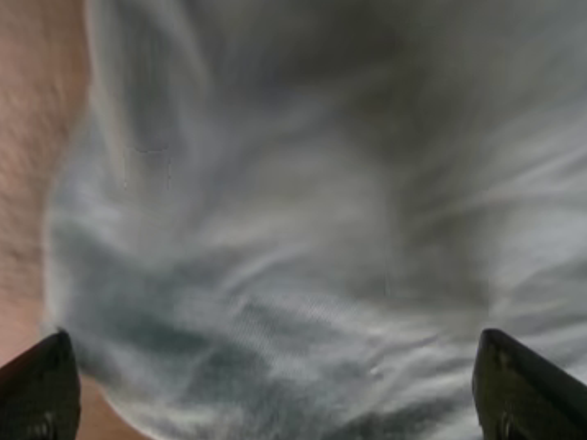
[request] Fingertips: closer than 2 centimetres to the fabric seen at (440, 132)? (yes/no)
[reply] no
